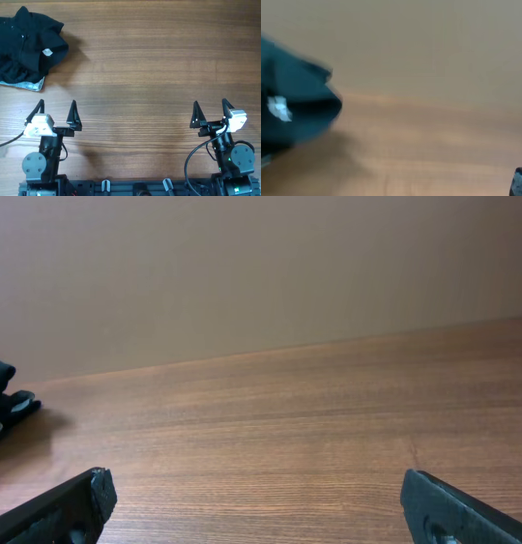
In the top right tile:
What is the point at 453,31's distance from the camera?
59.5cm

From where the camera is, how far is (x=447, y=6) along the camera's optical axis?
56.7cm

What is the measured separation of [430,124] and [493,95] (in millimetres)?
224

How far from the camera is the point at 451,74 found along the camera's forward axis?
646 mm

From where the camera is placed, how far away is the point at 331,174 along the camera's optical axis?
0.378 metres

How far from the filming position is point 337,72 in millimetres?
603

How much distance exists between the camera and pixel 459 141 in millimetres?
531

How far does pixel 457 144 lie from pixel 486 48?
245 mm

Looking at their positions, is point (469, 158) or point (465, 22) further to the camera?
point (465, 22)

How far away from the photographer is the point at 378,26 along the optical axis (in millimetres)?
567

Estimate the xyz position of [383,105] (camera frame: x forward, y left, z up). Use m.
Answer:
(0.601, 0.018, -0.015)

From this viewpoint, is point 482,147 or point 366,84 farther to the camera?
point 366,84

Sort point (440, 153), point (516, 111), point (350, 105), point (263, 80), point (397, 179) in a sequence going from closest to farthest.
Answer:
point (263, 80) < point (397, 179) < point (440, 153) < point (350, 105) < point (516, 111)

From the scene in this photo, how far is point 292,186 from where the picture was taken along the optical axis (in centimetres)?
34.6

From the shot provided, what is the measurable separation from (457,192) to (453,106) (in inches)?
11.61

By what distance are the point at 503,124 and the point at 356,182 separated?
406 mm

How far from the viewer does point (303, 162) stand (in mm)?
389

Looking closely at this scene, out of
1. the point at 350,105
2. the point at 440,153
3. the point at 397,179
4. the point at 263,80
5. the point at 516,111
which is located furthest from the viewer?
the point at 516,111

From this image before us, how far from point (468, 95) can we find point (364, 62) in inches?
10.77

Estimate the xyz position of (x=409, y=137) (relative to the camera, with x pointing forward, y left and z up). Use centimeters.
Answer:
(50.7, -3.3, -7.1)

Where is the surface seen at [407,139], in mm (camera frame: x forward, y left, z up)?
(500, -29, -75)

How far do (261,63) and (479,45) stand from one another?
0.478 meters

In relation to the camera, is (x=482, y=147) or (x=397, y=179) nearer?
(x=397, y=179)
